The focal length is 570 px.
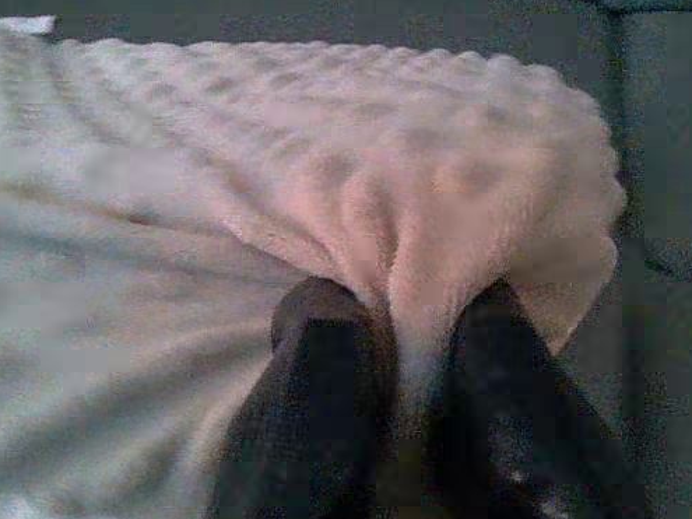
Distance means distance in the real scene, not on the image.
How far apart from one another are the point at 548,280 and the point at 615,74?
0.994 ft

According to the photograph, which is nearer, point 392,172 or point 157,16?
point 392,172

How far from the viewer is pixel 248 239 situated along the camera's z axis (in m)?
0.11

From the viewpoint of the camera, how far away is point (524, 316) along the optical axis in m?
0.07

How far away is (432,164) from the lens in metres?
0.10

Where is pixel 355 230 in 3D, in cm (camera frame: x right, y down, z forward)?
(0.2, -0.5, 8.8)

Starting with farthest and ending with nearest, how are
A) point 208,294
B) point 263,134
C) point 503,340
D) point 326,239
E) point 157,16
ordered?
point 157,16
point 263,134
point 208,294
point 326,239
point 503,340

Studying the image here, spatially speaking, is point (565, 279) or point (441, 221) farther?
point (565, 279)

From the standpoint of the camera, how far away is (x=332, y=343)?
0.217ft

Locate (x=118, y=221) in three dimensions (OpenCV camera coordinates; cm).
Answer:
(-5.1, -0.9, 12.7)

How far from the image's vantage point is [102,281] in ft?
0.39

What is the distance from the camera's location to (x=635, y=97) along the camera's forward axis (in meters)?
0.33

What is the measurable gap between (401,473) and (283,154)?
79 mm

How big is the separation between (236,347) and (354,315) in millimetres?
34

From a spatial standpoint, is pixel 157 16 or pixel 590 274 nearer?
pixel 590 274

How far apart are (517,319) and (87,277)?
91mm

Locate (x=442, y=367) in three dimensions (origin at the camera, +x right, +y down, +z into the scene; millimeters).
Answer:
(12, 14, 72)

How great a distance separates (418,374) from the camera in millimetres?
72

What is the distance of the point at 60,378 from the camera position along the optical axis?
0.10 metres

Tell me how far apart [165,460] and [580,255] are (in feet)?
0.28

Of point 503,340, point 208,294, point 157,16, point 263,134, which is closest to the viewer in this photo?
point 503,340

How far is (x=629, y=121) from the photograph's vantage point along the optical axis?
1.026 feet

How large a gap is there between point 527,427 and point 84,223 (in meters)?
0.10
